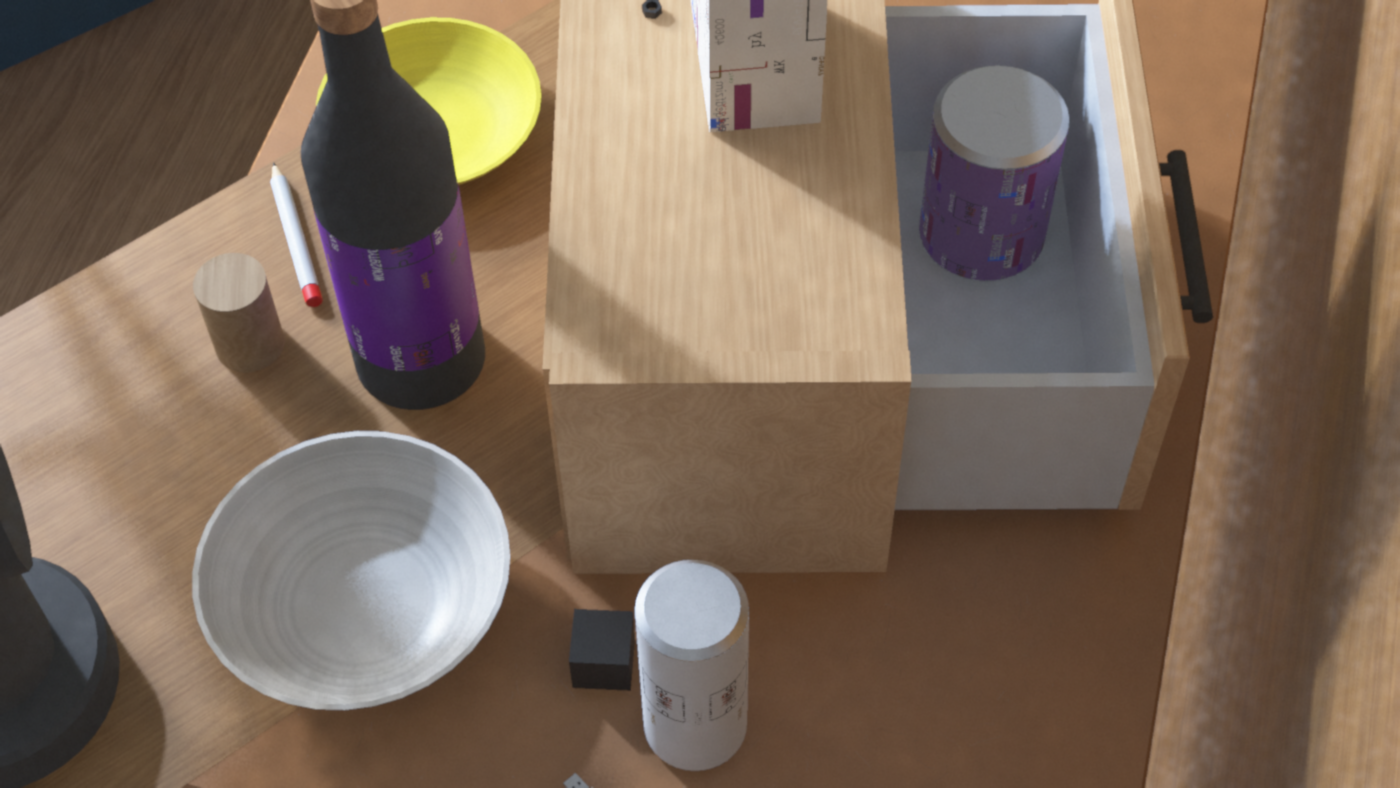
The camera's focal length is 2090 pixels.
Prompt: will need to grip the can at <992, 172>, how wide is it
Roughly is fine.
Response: 3 in

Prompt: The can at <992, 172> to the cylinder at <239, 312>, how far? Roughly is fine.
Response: 17 in

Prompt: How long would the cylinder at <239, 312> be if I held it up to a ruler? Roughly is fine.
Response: 3 in

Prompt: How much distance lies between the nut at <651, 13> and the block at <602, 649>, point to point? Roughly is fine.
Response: 13 in

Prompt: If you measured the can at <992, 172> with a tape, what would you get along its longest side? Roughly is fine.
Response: 5 in

